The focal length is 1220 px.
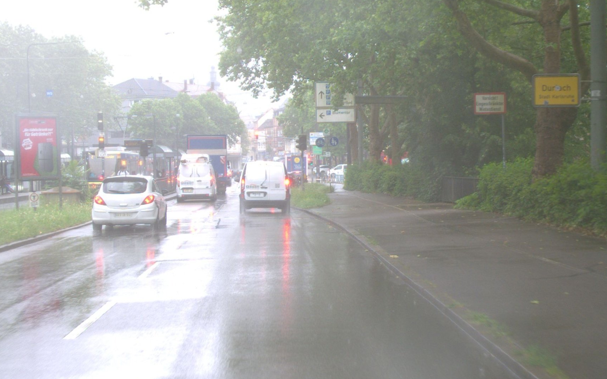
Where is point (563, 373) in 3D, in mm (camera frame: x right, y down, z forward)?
(1836, 1287, 8582)

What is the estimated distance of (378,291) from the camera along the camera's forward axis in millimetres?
56705

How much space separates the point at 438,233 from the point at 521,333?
1449cm

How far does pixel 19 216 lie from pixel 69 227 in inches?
52.5

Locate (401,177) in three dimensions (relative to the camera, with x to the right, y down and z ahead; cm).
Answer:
(486, -61, 6050)

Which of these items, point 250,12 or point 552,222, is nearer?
point 552,222

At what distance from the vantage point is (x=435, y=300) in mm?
14123

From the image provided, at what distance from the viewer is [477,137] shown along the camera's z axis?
43792mm

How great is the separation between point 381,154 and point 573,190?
4771 centimetres

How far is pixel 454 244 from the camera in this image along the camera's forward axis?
22372mm

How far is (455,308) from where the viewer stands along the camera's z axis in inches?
505

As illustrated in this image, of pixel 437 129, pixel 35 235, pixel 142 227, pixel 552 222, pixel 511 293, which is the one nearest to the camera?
pixel 511 293

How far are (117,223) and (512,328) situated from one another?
20908 millimetres

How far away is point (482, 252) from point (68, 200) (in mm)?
20271

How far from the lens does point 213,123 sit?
256 feet

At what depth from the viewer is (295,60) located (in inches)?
1839

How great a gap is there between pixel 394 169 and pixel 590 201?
127ft

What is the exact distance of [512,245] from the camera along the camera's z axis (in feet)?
71.5

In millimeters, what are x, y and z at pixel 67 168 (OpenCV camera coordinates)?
(-6998, -618, 36104)

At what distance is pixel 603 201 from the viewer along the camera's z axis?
23931 millimetres

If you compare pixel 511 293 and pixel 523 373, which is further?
pixel 511 293

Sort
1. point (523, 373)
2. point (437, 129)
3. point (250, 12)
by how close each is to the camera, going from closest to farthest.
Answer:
point (523, 373), point (437, 129), point (250, 12)

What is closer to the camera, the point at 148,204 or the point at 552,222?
the point at 552,222
